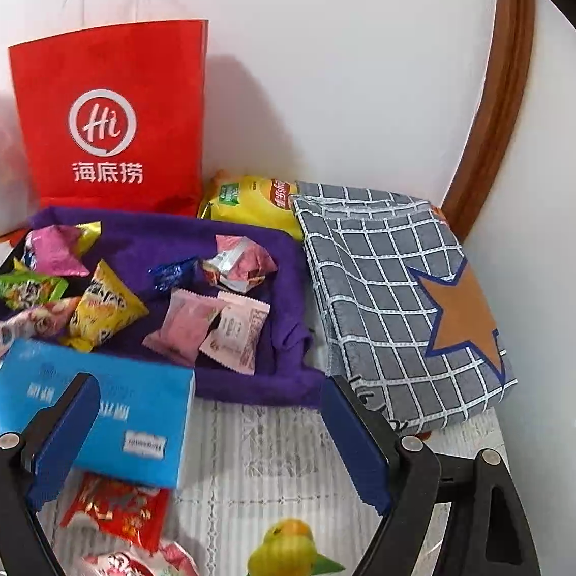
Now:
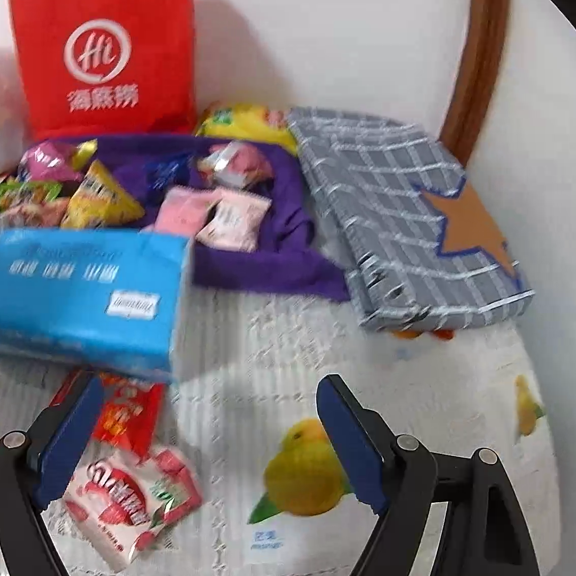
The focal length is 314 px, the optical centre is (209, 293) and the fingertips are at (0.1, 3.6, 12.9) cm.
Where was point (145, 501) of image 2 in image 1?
out of view
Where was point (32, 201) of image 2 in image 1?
[40, 299]
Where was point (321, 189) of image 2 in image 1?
[321, 287]
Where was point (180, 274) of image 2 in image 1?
[186, 410]
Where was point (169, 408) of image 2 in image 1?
[173, 508]
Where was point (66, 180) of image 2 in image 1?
[72, 275]
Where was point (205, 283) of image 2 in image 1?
[205, 397]
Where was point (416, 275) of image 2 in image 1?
[402, 385]
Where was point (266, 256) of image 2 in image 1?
[263, 379]
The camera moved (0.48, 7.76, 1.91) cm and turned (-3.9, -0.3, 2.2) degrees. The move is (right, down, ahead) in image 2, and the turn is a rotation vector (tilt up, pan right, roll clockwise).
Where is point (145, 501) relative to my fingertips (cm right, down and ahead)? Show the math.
Same point in image 1: out of view, so can't triangulate
Estimated depth: about 13.2 cm
Right of the camera: about -3.3 cm
Down from the camera: about 10.6 cm
From the fingertips = (right, down, depth) - fingertips = (-3.3, 10.6, 13.2) - (0.1, 3.6, 12.9) = (-3.4, 7.0, 0.3) cm
Between the fingers? no
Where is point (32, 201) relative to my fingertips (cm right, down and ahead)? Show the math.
Same point in image 1: (40, 299)
Lens distortion: too large to triangulate
Estimated depth: about 25.7 cm
Right of the camera: about -17.0 cm
Down from the camera: about -8.8 cm
From the fingertips = (right, down, depth) - fingertips = (-17.0, -8.8, 25.7) - (0.1, 3.6, 12.9) = (-17.1, -12.4, 12.8) cm
Between the fingers? no
